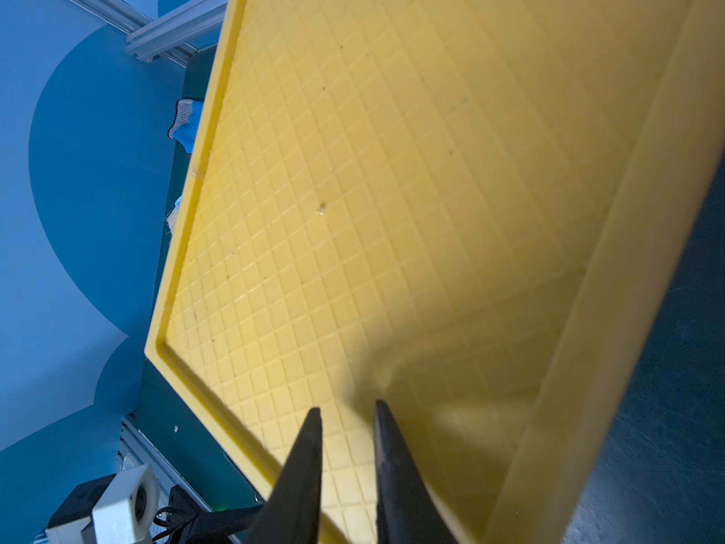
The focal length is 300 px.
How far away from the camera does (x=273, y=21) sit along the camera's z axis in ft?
0.463

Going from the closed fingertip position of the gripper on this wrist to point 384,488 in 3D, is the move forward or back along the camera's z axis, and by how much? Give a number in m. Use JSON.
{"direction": "back", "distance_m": 0.023}

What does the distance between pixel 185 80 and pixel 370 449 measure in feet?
2.363

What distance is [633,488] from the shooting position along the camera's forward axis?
0.238m

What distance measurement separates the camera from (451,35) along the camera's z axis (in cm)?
9.6

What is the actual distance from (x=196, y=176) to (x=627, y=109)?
179 millimetres

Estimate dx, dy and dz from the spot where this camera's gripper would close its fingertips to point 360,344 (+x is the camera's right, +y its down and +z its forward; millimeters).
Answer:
(6, -24, 12)

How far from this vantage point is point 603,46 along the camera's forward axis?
3.00 inches

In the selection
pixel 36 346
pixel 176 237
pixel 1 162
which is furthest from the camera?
pixel 36 346

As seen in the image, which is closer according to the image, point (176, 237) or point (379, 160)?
point (379, 160)

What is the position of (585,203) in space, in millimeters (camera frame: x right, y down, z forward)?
(53, -15, 77)

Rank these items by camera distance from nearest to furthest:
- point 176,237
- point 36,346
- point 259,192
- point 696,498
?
point 259,192
point 176,237
point 696,498
point 36,346

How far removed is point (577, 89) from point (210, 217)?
16.0 cm

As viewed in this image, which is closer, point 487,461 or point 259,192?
point 487,461

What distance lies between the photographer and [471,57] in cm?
9.3

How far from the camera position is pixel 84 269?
1.667ft

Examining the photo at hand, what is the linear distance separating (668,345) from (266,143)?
293 mm

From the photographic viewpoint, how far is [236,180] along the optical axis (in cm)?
14.9

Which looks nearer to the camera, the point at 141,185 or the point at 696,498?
the point at 696,498

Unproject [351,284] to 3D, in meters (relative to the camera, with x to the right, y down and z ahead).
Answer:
(-0.004, 0.004, 0.111)

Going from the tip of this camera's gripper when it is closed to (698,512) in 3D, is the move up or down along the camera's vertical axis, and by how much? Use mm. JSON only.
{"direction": "down", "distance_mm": 99}

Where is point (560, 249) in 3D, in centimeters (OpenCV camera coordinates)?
(4.9, -0.5, 8.0)

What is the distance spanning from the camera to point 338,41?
0.119m

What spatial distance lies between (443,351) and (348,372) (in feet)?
0.117

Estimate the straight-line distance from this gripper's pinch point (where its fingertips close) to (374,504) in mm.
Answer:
27

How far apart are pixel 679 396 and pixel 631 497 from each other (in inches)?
2.97

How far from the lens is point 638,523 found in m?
0.236
